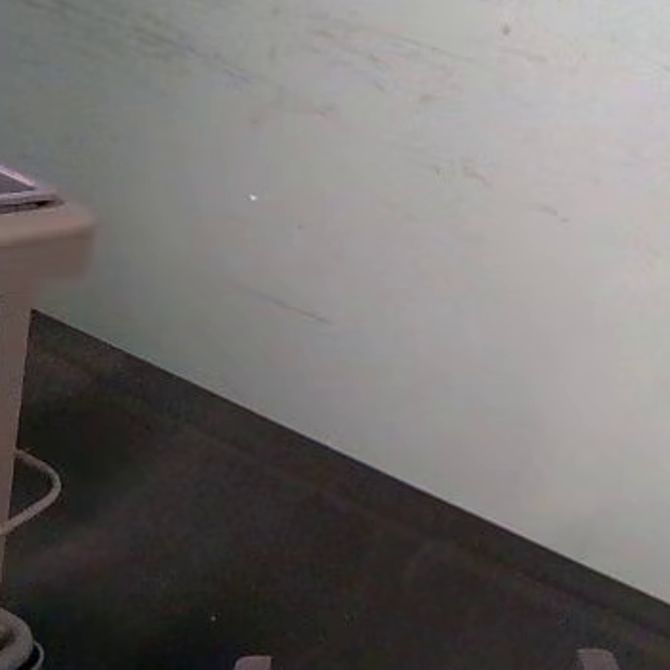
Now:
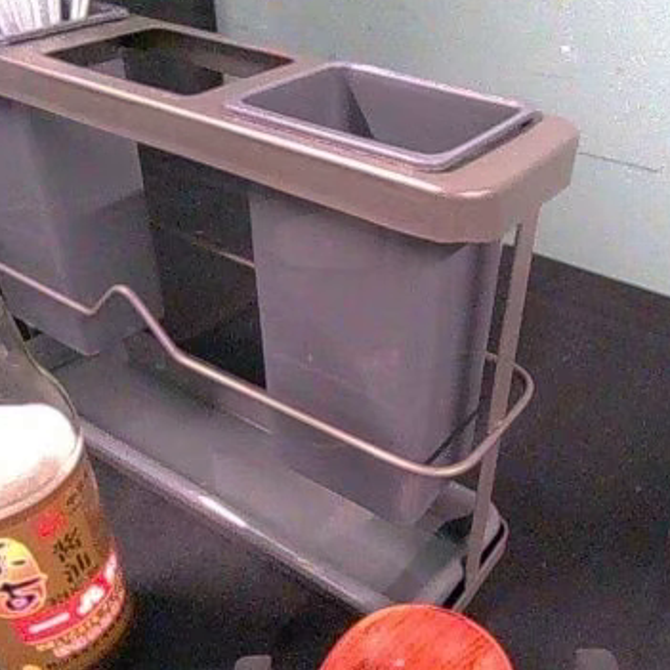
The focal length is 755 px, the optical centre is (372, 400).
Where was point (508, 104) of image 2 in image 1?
[26, 182]
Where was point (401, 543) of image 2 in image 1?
out of view
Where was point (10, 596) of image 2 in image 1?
out of view
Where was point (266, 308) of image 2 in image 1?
out of view
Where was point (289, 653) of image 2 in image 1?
out of view
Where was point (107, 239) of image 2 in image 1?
out of view
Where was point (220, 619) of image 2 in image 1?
out of view
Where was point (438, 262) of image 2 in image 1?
out of view
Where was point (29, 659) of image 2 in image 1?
out of view
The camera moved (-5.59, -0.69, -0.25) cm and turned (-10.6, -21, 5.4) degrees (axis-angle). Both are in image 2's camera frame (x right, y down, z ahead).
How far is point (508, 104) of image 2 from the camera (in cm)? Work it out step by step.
In image 1: (26, 182)
Lens distortion: small
Without the rotation = (26, 182) rotated by (10.6, 21, -5.4) degrees = (288, 70)
Disparity in x = 288 − 508 = -220 px
Pixels from centre = 288 − 372 = -84 px
Depth = (focal length × move right − pixels from centre × move ahead) / disparity = (755 × (-5.59) − (-84) × (-0.25)) / (-220) = (-4220.45 − 21) / (-220) = -4241.45 / (-220) = 19.3 cm
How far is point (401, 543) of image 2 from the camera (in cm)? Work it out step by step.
In image 1: out of view, so can't triangulate
Estimated depth ≈ 26.3 cm
